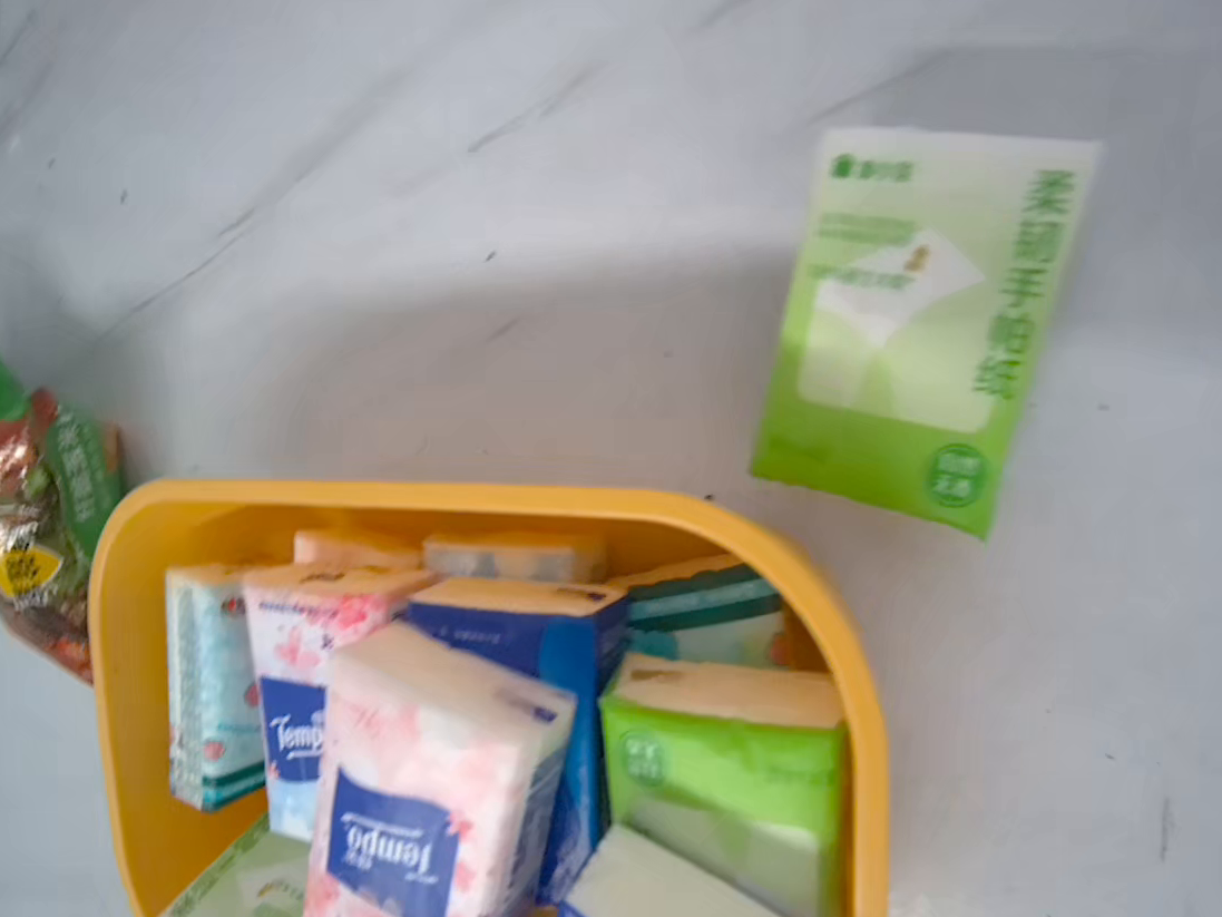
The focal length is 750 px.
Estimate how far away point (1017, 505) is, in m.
0.177
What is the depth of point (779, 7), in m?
0.187
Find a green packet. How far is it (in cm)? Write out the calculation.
Location: (944, 225)
Edges: (795, 274), (1042, 341)
Span in pixels = √((1042 - 795)² + (341 - 274)²) = 256 px
Actual span ≈ 5.2 cm
Depth = focal length · actual span / span in pixels = 750 · 5.2 / 256 = 15.2 cm
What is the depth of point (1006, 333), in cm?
14.9
